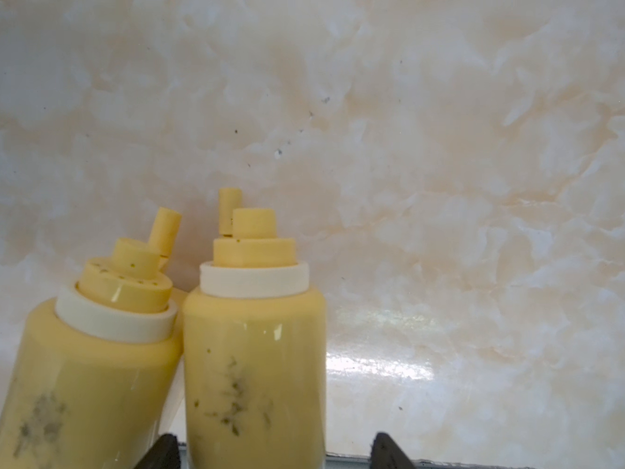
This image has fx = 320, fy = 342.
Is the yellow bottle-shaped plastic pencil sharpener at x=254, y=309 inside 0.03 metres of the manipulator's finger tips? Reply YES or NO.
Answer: NO.
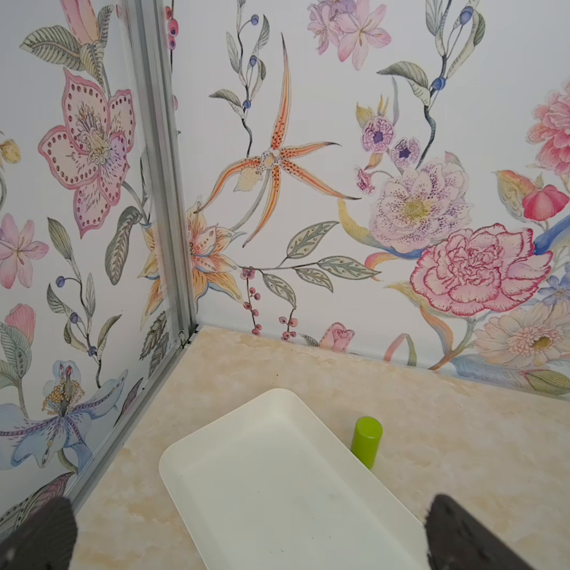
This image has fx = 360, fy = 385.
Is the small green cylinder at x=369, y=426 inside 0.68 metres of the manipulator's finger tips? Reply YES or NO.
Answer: YES.
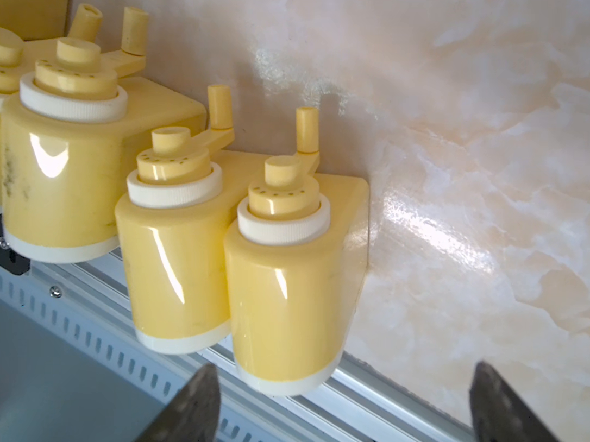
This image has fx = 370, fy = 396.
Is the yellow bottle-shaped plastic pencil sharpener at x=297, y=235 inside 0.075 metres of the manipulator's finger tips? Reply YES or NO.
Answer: YES.
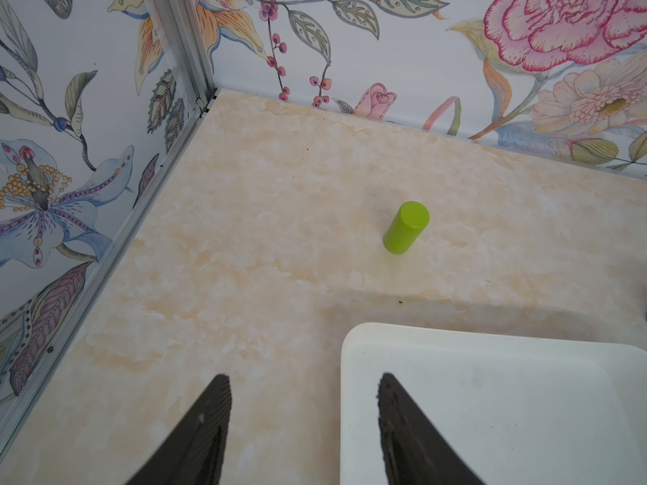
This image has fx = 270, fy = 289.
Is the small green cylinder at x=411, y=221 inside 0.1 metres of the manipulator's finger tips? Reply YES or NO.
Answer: NO.
